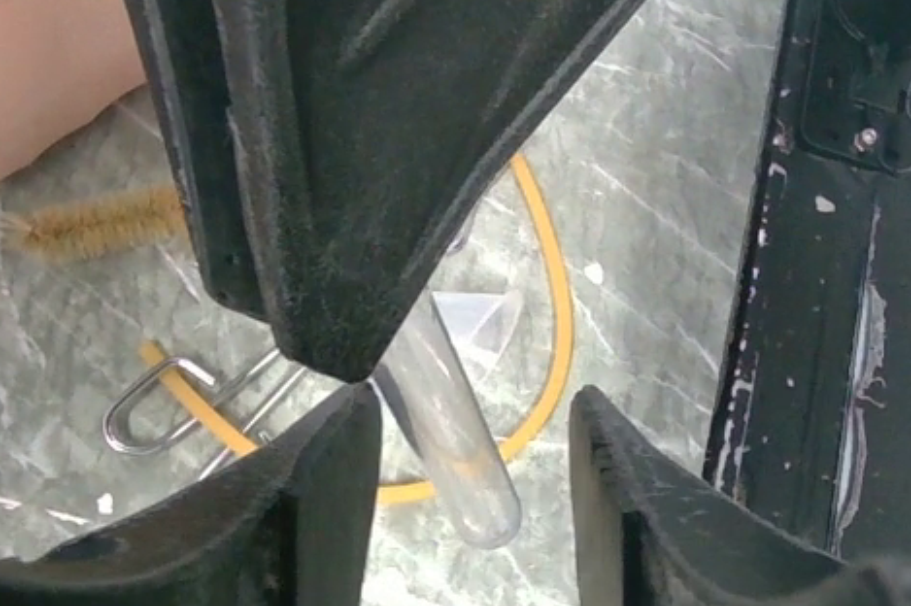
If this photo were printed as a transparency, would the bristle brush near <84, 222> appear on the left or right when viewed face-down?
right
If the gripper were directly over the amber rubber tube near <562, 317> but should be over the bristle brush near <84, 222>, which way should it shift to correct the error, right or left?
left
